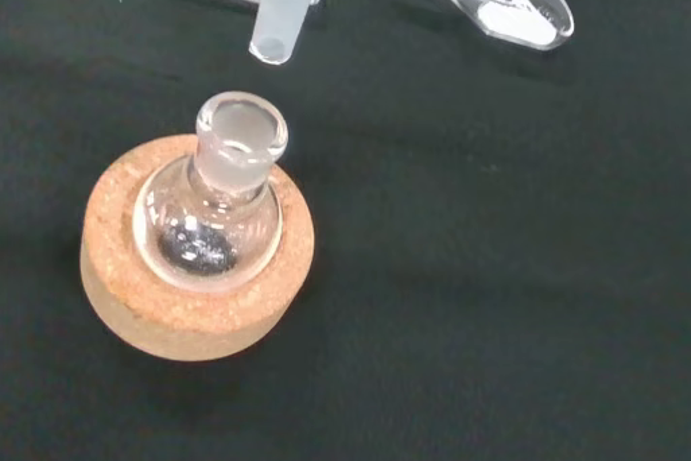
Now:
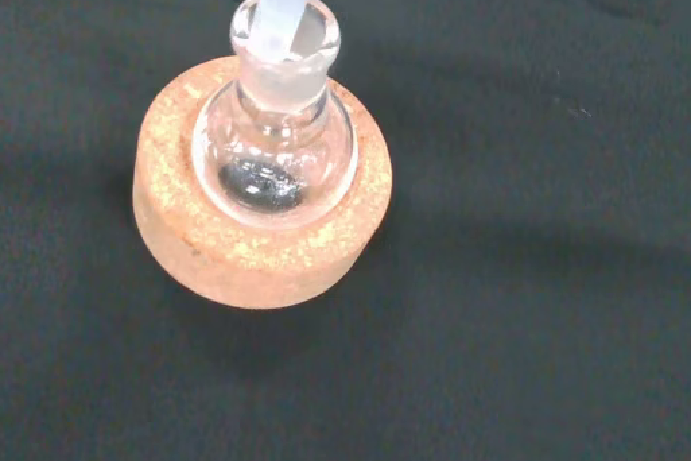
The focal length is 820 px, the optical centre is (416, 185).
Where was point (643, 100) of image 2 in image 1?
[547, 155]
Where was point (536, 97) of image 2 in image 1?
[450, 156]
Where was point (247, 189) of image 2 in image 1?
[183, 256]
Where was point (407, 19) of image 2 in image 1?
[333, 88]
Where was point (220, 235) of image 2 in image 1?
[158, 300]
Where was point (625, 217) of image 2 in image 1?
[529, 263]
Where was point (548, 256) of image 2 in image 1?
[459, 301]
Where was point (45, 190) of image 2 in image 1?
[0, 260]
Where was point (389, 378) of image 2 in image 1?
[314, 418]
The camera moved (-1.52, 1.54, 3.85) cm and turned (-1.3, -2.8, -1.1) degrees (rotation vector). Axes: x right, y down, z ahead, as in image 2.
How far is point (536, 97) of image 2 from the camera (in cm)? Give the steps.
In image 1: (450, 156)
Lens distortion: small
With the camera's turn undone = (450, 156) rotated by (1.3, 2.8, 1.1) degrees = (491, 138)
Parallax in x = 491 - 536 = -45 px
Pixels from centre = 491 - 416 = 75 px
Depth = (focal length * move right - pixels from centre * move ahead) / parallax = (820 * (-1.52) - 75 * 3.85) / (-45) = (-1246.4 - 288.75) / (-45) = -1535.15 / (-45) = 34.1 cm
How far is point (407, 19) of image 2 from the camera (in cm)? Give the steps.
In image 1: (333, 88)
Lens distortion: small
With the camera's turn undone = (333, 88) rotated by (1.3, 2.8, 1.1) degrees = (375, 68)
Parallax in y = 68 - 19 = 49 px
Pixels from centre = 68 - 185 = -117 px
Depth = (focal length * move down - pixels from centre * move ahead) / parallax = (820 * 1.54 - (-117) * 3.85) / 49 = (1262.8 - (-450.45)) / 49 = 1713.25 / 49 = 35.0 cm
